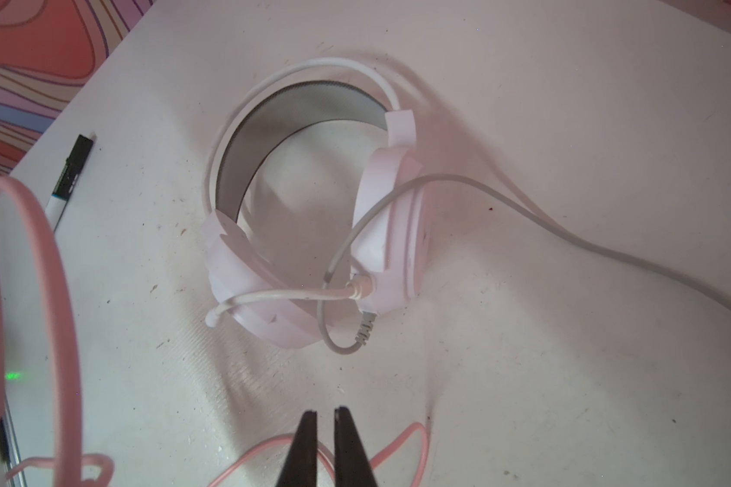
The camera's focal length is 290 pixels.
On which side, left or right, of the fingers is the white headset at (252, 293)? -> left
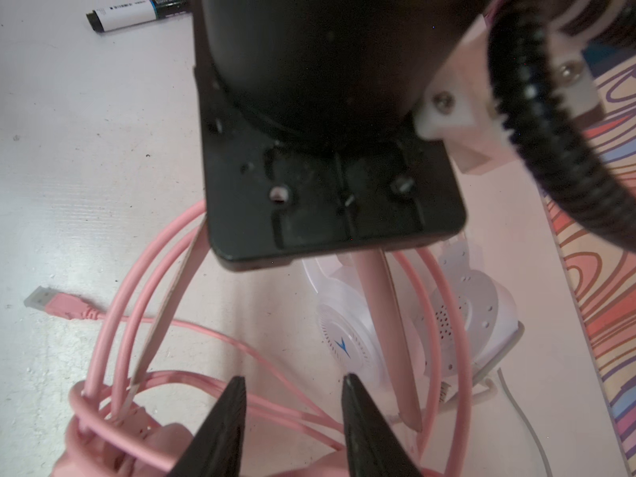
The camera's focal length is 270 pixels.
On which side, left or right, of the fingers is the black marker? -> left
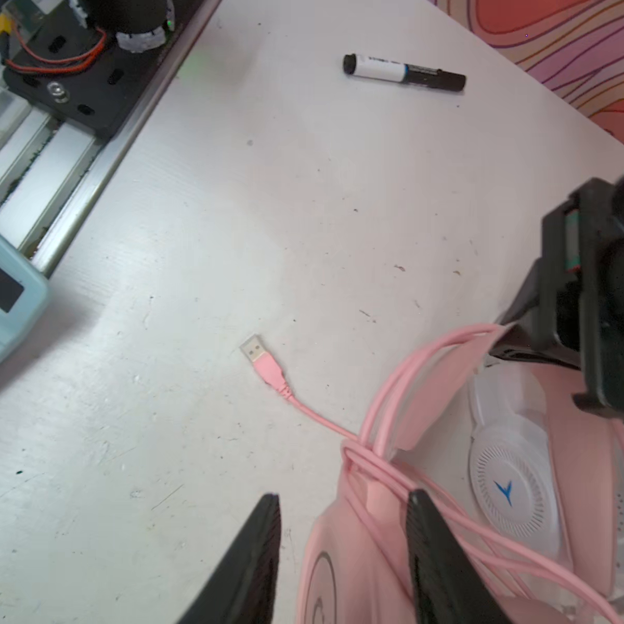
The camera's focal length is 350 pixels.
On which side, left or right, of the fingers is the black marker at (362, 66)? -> right
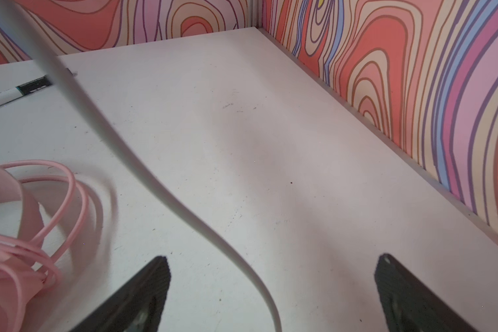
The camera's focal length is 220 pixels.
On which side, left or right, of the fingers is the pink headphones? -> left
